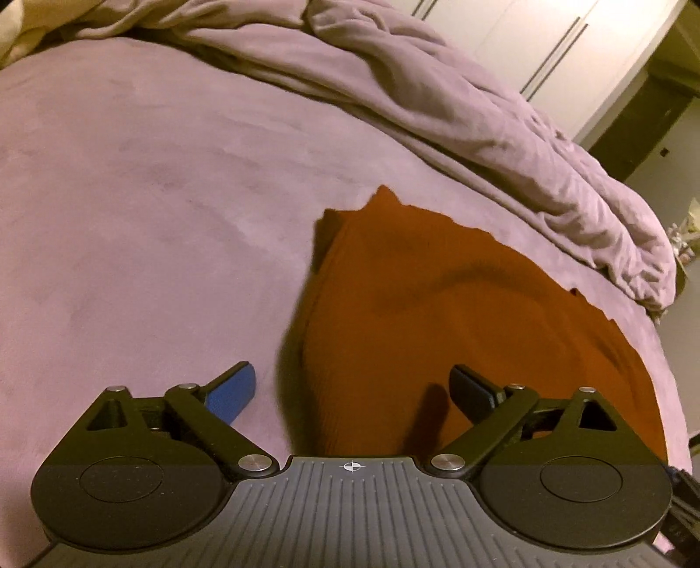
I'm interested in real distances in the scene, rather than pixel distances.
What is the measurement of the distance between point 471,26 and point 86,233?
2.141 meters

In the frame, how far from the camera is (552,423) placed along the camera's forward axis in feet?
0.269

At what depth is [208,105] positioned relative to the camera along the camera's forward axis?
10.61 inches

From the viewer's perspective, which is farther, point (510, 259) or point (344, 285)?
point (510, 259)

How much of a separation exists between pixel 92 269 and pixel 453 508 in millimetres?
183

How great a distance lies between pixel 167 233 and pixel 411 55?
1.361 feet

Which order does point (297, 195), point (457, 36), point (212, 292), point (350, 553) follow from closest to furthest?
point (350, 553)
point (212, 292)
point (297, 195)
point (457, 36)

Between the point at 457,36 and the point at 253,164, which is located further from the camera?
the point at 457,36

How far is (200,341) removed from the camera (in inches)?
5.61

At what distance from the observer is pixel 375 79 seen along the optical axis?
0.387 m

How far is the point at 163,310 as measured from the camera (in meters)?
0.142

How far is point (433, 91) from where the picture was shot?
38.0cm

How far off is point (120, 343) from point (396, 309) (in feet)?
0.485

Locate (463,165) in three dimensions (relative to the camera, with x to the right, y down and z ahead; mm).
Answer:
(161, -177, 429)

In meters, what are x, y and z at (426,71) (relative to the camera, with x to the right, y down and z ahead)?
(0.105, -0.305, 0.376)

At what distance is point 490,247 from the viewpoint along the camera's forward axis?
27.7 cm

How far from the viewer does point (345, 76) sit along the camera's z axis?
37.4 cm

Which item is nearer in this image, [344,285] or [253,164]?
[344,285]

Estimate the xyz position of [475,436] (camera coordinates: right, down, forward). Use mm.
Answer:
(31, 36, 71)

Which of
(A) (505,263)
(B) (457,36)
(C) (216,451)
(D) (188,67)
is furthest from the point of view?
(B) (457,36)

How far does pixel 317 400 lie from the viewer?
0.140 metres

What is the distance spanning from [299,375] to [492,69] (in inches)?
84.17

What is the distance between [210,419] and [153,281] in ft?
0.342
